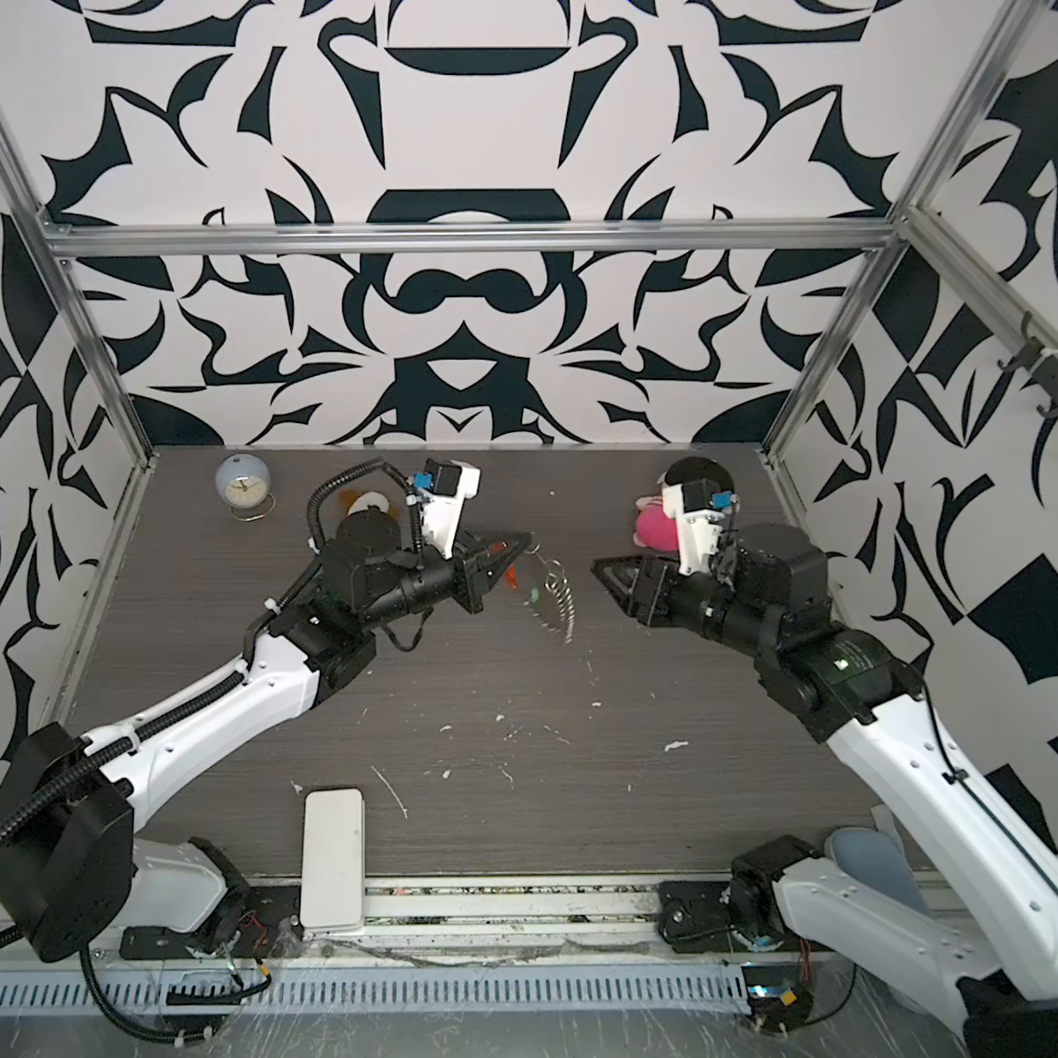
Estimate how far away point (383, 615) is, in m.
0.634
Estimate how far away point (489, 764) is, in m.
0.875
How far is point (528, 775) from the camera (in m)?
0.865
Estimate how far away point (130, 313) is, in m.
1.064
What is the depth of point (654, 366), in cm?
116.3
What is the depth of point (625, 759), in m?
0.876
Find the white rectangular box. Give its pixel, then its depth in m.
(333, 819), 0.781 m
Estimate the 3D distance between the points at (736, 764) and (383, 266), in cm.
86.4
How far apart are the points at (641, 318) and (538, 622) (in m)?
0.554
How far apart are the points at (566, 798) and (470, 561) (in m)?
0.411
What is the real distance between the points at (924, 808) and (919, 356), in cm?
72.1
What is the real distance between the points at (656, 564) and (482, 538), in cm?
16.7
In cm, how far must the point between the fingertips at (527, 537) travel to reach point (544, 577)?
4.8
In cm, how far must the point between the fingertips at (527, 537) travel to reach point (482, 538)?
7.0
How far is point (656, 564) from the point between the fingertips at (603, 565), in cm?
10.4
